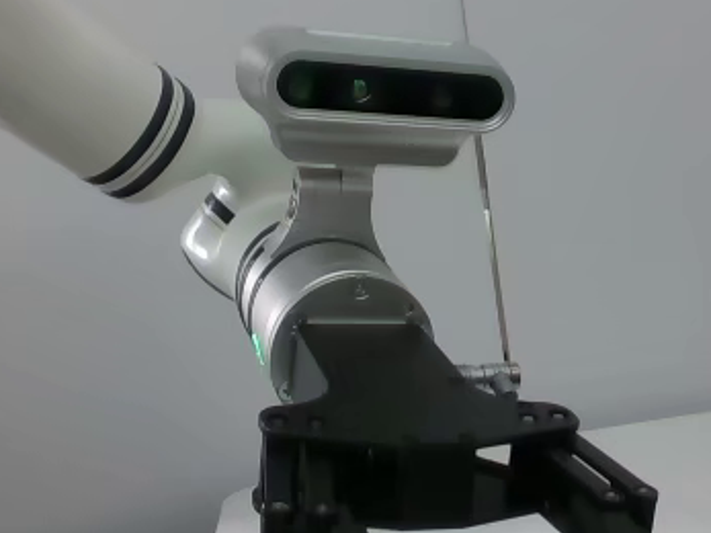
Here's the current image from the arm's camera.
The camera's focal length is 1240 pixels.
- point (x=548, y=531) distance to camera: 645 millimetres
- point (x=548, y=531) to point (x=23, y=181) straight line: 379 millimetres
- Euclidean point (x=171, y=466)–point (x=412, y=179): 238 millimetres
